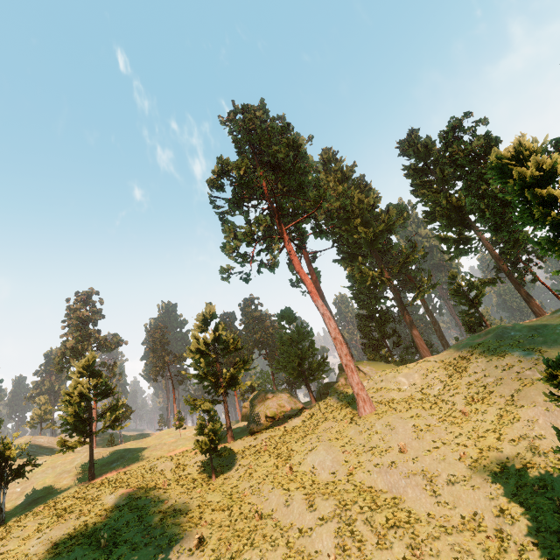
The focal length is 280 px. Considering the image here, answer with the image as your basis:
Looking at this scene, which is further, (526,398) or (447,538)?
(526,398)

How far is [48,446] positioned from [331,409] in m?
66.8

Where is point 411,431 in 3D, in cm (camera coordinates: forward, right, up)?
(2216, 1042, -1201)

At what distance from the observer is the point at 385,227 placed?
52344 millimetres

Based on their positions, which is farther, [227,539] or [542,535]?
[227,539]

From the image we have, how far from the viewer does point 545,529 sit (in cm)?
1321

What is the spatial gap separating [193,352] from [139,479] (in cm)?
1320

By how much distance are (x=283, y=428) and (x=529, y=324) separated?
30104 millimetres

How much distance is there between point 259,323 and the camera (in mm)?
70875

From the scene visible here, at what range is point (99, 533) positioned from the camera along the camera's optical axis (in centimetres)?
1923

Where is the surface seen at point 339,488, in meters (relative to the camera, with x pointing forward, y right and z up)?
(18.78, 4.02, -14.00)

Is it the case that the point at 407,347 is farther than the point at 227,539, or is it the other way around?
the point at 407,347

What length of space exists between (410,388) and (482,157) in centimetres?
2458

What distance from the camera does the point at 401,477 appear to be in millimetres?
18359

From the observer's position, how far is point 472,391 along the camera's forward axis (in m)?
24.8

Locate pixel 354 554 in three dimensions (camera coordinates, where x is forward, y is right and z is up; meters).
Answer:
(14.55, 3.89, -14.26)

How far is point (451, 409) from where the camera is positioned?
2362 cm

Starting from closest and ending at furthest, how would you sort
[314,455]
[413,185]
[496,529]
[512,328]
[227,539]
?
[496,529] < [227,539] < [314,455] < [512,328] < [413,185]

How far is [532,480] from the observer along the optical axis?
51.5 feet

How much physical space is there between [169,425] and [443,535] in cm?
7941

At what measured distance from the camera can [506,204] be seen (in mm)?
24844

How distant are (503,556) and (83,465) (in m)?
44.1

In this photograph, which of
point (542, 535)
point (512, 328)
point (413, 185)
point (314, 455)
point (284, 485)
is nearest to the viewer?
point (542, 535)
